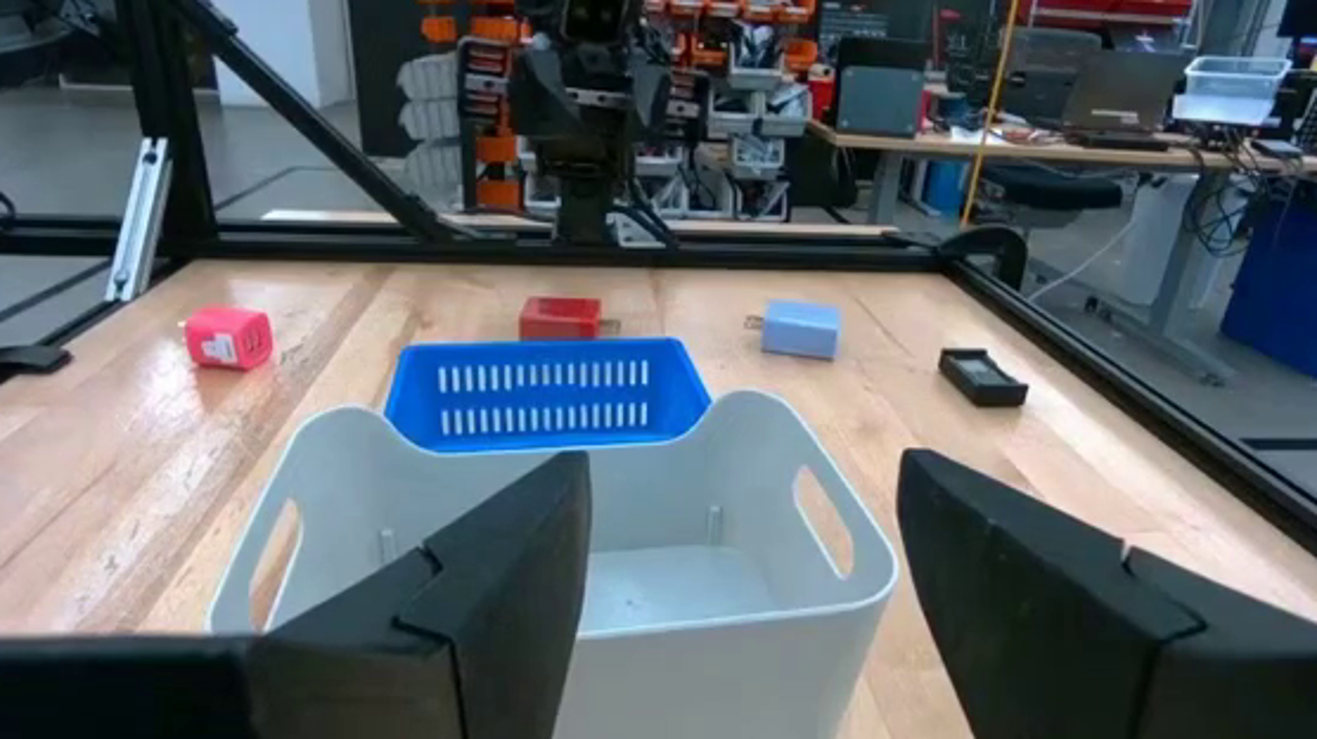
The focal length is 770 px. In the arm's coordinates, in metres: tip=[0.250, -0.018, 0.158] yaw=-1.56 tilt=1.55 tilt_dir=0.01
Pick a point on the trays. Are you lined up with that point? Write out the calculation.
Trays: pixel (678, 590)
Where the gripper would land if it went straight down: below the image
Error right in the image ≈ 0.001 m
Error up in the image ≈ 0.168 m
Image right, in the arm's axes = (cos(yaw), sin(yaw)) = (cos(-1.56), sin(-1.56)) = (0.011, -1.000)
Image up, in the arm's axes = (-sin(yaw), cos(yaw)) = (1.000, 0.011)
Move = error right × image right + error up × image up = 0.001 × (0.011, -1.000) + 0.168 × (1.000, 0.011) = (0.168, 0.001) m
Goal = tip + move = (0.250, -0.018) + (0.168, 0.001) = (0.418, -0.017) m
Distance to move = √(0.168² + 0.001²) = 0.168 m
Lined up (within 0.02 m)? 0.168 ≥ 0.02, so no
